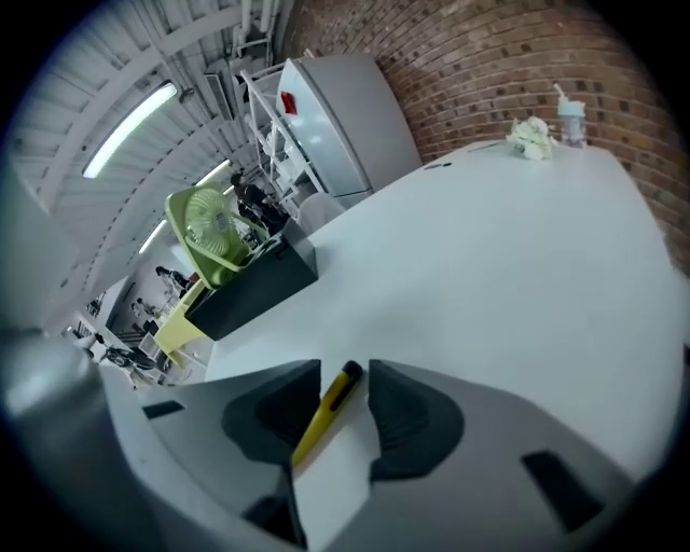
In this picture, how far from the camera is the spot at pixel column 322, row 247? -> 33.0 centimeters or so.
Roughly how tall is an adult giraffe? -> An adult giraffe is roughly 4.5 to 5.5 metres tall.
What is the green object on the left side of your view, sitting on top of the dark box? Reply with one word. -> Fan
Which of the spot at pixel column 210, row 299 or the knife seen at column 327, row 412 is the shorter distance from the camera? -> The closer one is the knife seen at column 327, row 412.
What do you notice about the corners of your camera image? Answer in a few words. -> Dark, with fisheye vignetting
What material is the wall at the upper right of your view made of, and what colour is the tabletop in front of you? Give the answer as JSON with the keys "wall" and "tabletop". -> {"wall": "brick", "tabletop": "white"}
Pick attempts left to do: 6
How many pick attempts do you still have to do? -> 6 attempts
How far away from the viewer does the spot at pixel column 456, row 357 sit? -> 9.5 centimeters from the camera.
